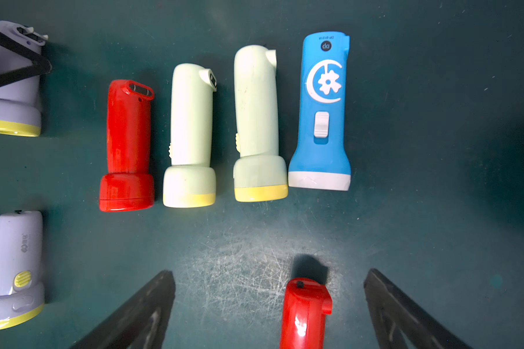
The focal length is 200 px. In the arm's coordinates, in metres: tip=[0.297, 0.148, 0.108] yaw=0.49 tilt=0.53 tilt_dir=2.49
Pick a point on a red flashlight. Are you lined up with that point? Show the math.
Red flashlight: pixel (305, 314)
Where the gripper would land: (290, 229)
Error right in the image ≈ 0.016 m
Error up in the image ≈ -0.053 m
Image right, in the arm's axes = (cos(yaw), sin(yaw)) = (cos(0.49), sin(0.49)) = (0.882, 0.471)
Image up, in the arm's axes = (-sin(yaw), cos(yaw)) = (-0.471, 0.882)
Move = error right * image right + error up * image up = 0.016 * (0.882, 0.471) + (-0.053) * (-0.471, 0.882) = (0.039, -0.039) m
Target = tip + move = (0.297, 0.148) + (0.039, -0.039) = (0.336, 0.109) m
Distance to move = sqrt(0.039^2 + (-0.039)^2) = 0.055 m
Lined up (within 0.02 m)? 0.055 >= 0.02, so no
